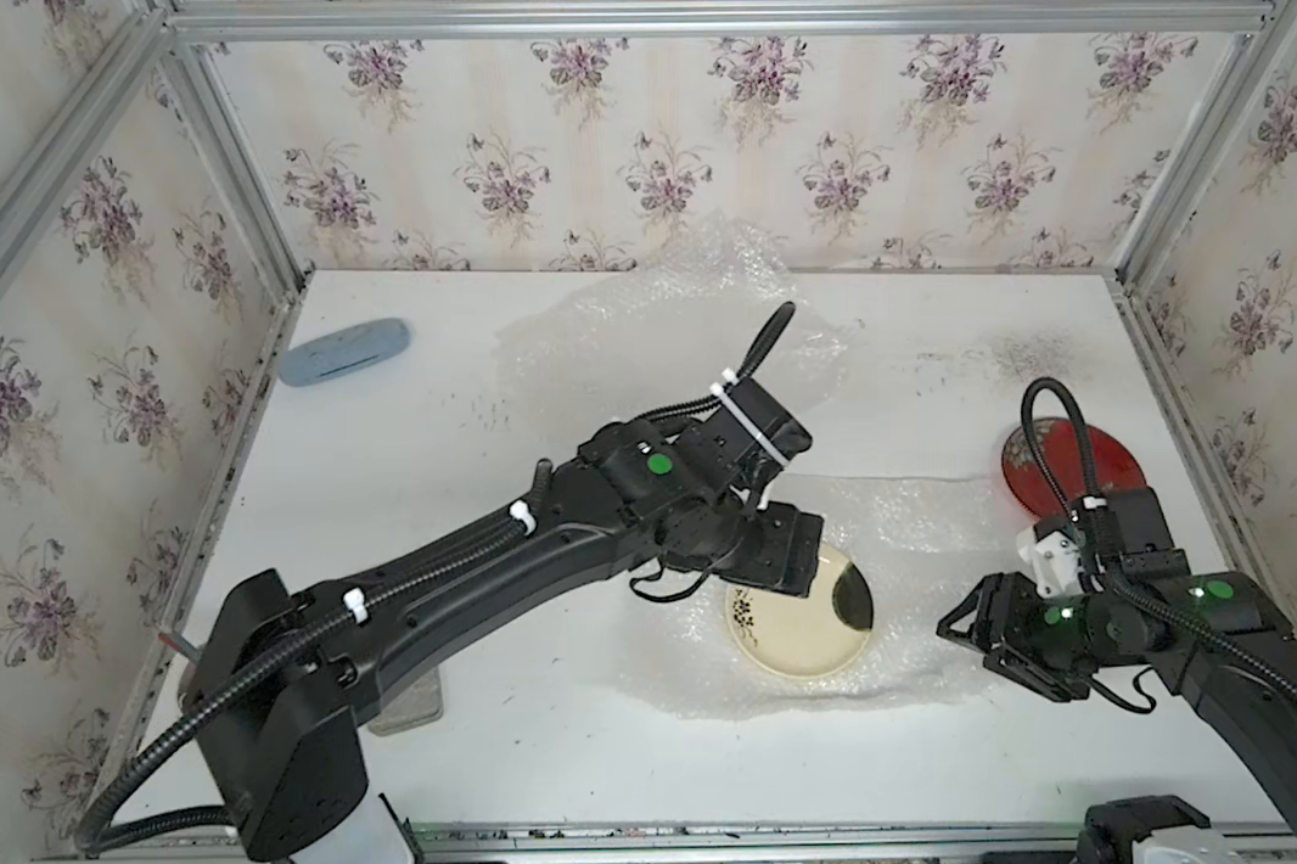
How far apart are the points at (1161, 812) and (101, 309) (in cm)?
103.8
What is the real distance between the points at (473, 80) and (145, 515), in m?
0.602
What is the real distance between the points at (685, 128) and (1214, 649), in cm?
80.5
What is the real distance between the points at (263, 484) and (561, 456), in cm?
35.6
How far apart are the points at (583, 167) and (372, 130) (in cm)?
25.8
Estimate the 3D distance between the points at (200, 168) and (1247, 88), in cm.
123.1
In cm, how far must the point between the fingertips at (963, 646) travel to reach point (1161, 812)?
19.2
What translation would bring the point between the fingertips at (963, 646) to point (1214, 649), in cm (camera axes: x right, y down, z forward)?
7.2, -8.4, -26.5
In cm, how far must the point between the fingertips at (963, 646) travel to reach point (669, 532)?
40.4
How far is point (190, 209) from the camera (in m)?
1.031
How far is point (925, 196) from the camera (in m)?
1.185
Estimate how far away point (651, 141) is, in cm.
111.6
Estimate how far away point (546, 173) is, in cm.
114.4
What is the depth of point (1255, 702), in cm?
51.5
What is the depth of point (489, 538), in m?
0.487
